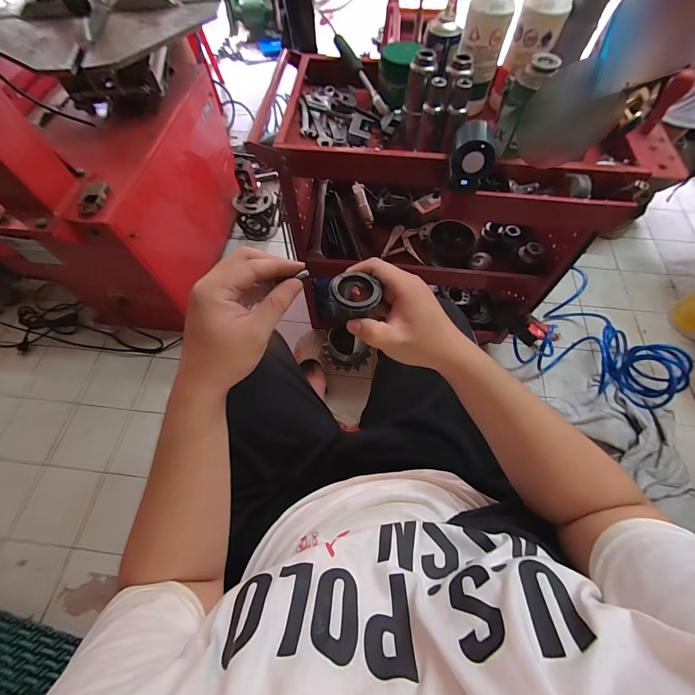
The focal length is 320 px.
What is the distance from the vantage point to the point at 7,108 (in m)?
0.69

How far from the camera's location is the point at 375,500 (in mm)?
355

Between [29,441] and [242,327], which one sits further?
[29,441]

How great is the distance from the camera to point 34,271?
3.524 feet

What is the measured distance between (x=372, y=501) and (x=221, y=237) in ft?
5.03

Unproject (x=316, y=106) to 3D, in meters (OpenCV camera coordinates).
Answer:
(-0.066, -0.518, 0.693)

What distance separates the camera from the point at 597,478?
1.042 feet

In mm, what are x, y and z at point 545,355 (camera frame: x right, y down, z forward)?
(661, 26, 1074)

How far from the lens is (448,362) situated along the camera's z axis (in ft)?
1.07

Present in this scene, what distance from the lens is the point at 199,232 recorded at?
1487mm

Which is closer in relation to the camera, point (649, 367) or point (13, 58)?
point (13, 58)

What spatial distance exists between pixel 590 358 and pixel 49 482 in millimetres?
1912

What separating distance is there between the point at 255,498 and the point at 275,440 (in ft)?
0.26

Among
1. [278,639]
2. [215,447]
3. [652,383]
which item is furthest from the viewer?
[652,383]

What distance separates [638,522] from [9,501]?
5.049 ft

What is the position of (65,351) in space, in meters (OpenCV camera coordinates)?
(-1.082, 0.015, 1.236)

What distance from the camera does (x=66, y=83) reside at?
35.11 inches

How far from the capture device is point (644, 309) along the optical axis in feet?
4.33

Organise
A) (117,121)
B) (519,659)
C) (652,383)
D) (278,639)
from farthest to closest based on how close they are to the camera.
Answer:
(652,383) → (117,121) → (278,639) → (519,659)

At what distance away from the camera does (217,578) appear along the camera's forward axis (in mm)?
360

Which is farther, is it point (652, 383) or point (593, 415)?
point (652, 383)

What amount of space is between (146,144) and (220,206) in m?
0.50

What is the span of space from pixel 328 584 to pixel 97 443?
1.12m
